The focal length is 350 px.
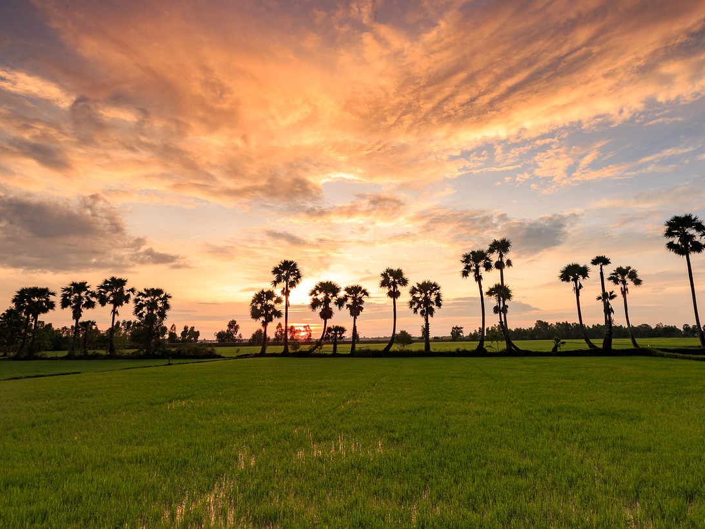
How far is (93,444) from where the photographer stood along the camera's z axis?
426 inches

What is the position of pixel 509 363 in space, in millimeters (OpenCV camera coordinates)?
(19760, 12611, 42190)

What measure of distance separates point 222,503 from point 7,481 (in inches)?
211

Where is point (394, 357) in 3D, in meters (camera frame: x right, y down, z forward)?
(7.58, 16.87, 61.16)

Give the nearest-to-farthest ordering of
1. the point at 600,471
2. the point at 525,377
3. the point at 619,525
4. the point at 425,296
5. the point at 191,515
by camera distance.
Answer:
the point at 619,525 < the point at 191,515 < the point at 600,471 < the point at 525,377 < the point at 425,296

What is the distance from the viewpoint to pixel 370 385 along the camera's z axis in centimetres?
2389

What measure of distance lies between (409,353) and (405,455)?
5682 cm

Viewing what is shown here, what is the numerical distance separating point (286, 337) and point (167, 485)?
66.6 metres

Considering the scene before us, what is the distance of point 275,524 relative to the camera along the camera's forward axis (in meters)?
5.66

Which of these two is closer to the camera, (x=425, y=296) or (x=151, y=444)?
(x=151, y=444)

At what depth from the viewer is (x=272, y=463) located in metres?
8.44

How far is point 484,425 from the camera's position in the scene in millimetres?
11561

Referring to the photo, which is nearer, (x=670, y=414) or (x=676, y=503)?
(x=676, y=503)

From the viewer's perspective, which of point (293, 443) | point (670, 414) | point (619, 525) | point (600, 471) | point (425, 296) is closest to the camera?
point (619, 525)

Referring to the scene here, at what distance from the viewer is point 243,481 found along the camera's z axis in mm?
7458

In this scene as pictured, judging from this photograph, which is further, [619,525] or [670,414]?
[670,414]

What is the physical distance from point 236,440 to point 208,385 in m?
16.6

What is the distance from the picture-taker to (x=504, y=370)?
33.5 metres

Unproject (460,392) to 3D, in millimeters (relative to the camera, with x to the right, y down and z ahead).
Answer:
(6183, 7358, 19341)

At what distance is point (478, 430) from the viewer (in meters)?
10.8

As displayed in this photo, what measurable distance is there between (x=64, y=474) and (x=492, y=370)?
1283 inches

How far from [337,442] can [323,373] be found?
24.8 meters

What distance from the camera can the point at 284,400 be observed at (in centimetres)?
1828
